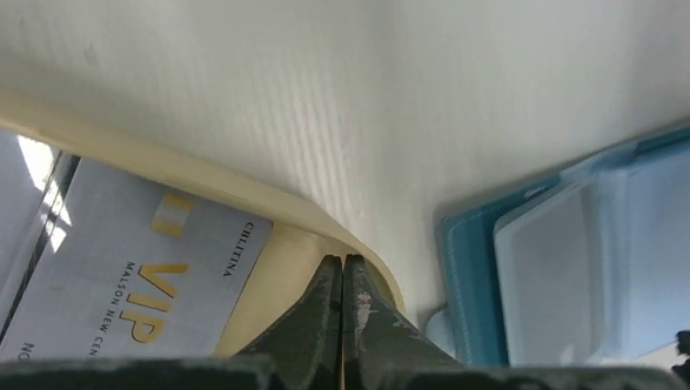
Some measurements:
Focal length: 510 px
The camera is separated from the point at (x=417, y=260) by 0.194 m.
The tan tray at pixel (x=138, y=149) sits 0.143 m from the camera.
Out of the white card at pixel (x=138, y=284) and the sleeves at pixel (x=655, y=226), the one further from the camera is the sleeves.
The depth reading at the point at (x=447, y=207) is 0.193 m.
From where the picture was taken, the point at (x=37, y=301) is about 0.144 m away.
